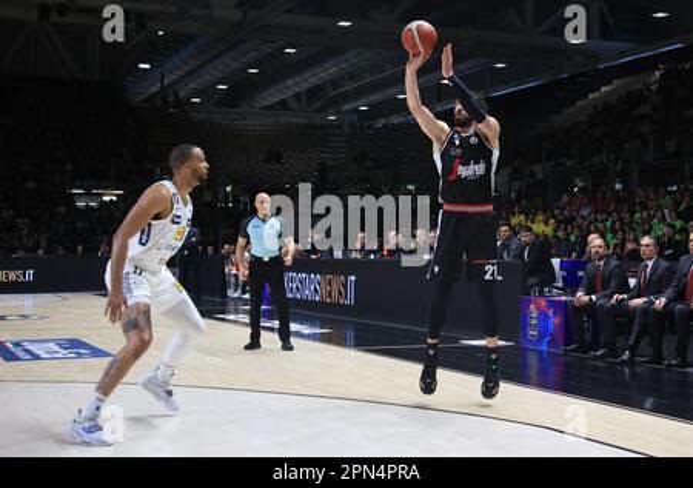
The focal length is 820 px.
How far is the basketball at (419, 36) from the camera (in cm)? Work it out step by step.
Edge pixels: (401, 38), (437, 38)
Physical size ≈ 24.8 cm
Apparent size = 437 - 401 = 36 px
Depth = focal length * physical size / apparent size = 820 * 24.8 / 36 = 564.9 cm
